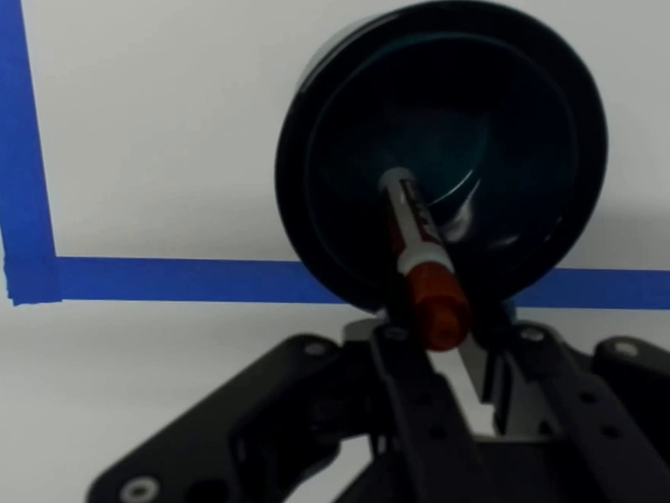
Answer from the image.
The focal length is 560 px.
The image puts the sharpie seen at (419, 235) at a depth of 0.185 m.
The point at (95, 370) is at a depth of 0.302 m.
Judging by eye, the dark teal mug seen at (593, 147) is 0.175 m from the camera.
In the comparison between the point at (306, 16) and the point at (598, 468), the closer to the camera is the point at (598, 468).
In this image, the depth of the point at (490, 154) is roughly 0.232 m.
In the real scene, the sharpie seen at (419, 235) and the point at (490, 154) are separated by 0.069 m, point to point.
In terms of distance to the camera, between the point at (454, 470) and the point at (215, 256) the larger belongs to the point at (215, 256).
